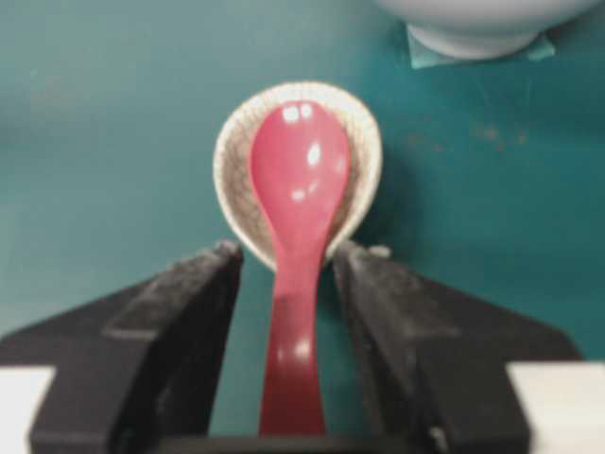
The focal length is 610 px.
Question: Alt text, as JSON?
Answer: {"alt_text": "Pinkish-red spoon on a small speckled dish between dark gripper fingers"}

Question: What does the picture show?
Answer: A pinkish-red spoon rests on a small speckled beige dish on a dark teal surface, between two dark gripper fingers, with part of a pale rounded object at the top right.

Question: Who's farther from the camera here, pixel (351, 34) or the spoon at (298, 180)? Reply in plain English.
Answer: Comparing pixel (351, 34) with the spoon at (298, 180), the object at greater depth is pixel (351, 34).

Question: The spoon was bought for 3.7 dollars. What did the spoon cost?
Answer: The spoon cost 3.7 dollars.

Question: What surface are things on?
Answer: They are on a smooth, dark teal surface.

